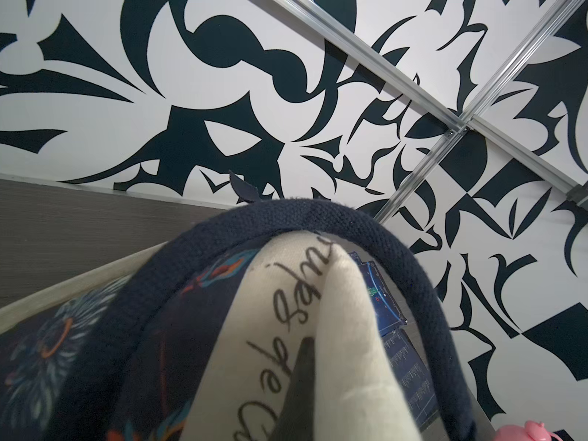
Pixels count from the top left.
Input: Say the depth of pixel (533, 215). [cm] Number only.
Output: 56.3
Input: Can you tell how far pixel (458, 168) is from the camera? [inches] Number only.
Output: 27.8
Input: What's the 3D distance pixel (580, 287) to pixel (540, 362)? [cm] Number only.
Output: 18.8
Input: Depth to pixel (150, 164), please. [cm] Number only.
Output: 50.4
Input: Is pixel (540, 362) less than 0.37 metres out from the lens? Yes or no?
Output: No
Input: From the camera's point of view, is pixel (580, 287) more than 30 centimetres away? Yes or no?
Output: Yes
